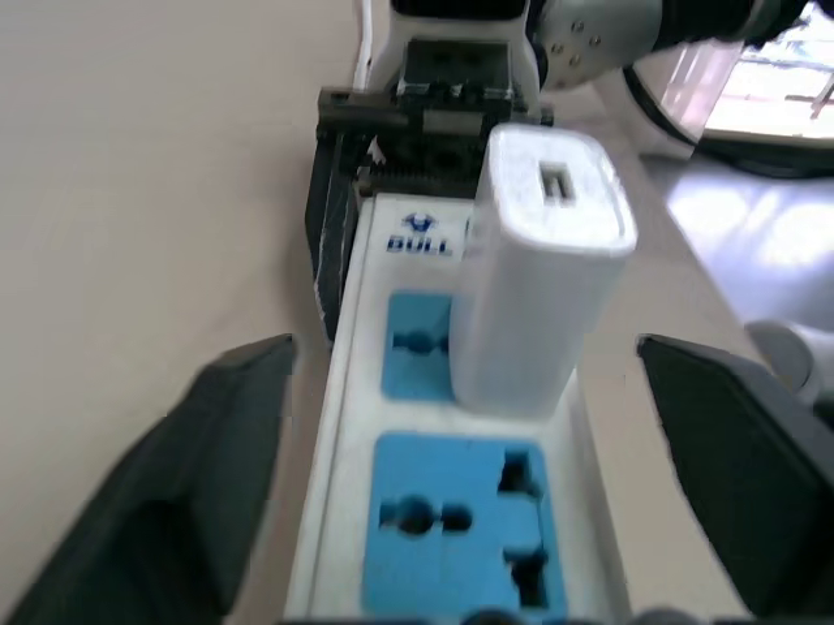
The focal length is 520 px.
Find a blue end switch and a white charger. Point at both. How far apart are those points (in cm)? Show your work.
Blue end switch: at (461, 530), depth: about 9.9 cm
White charger: at (551, 237), depth: about 8.5 cm
Offset in the image plane: about 5.6 cm
Depth offset = 9.9 - 8.5 = 1.4 cm
Distance = sqrt(offset in the image plane^2 + depth offset^2) = sqrt(5.6^2 + 1.4^2) = 5.8 cm
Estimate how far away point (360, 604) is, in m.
0.086
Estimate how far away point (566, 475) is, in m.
0.106
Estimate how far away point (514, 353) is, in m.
0.101
